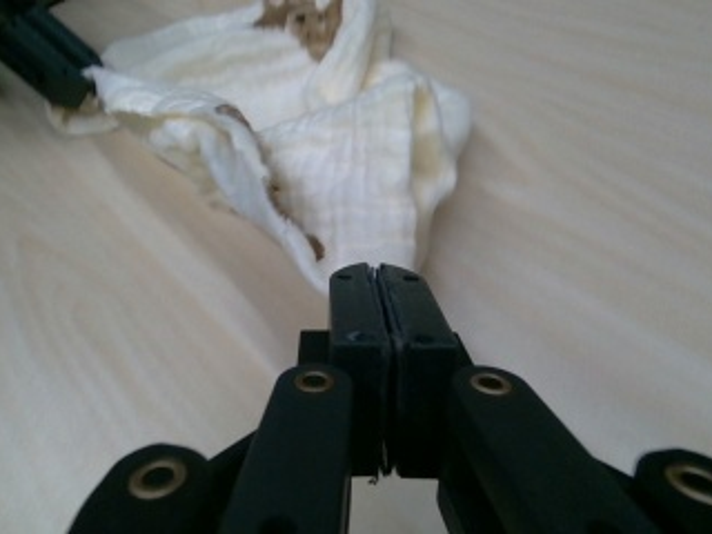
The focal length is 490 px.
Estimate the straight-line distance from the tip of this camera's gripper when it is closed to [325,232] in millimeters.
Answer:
54

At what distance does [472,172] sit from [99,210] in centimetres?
16.8

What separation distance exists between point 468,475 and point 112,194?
0.684ft

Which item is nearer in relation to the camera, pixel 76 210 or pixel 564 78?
pixel 76 210

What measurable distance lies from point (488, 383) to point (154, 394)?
0.131 m

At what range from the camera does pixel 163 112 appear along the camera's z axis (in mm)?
172

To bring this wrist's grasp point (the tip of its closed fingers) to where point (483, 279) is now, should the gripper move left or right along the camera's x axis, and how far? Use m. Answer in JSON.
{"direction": "right", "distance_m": 0.045}

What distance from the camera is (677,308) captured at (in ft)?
0.564

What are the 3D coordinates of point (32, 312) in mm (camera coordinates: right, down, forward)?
(-130, 18, 185)

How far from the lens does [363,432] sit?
76 millimetres

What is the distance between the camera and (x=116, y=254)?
0.652 ft

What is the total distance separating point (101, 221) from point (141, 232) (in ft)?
0.073

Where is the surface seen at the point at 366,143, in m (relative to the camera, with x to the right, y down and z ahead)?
(0.003, -0.044, 0.174)

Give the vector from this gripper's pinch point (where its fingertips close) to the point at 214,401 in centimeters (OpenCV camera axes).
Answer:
(-4.9, 3.9, 4.8)

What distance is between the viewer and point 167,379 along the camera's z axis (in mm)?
166

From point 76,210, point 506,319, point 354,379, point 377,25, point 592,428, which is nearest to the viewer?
point 354,379

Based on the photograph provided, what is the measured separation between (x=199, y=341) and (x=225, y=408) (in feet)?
0.092

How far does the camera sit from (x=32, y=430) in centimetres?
15.9

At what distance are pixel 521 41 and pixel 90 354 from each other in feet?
0.848

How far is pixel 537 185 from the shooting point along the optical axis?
0.205 meters

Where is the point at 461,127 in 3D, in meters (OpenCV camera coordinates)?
(0.044, -0.058, 0.205)

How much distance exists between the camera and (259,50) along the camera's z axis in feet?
0.817

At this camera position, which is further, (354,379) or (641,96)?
(641,96)

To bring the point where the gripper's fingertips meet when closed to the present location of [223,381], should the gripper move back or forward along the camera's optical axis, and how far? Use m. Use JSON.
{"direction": "forward", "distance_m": 0.052}

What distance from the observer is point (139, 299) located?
185 millimetres

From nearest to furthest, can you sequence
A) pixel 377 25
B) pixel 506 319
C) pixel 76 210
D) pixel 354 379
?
pixel 354 379
pixel 506 319
pixel 76 210
pixel 377 25
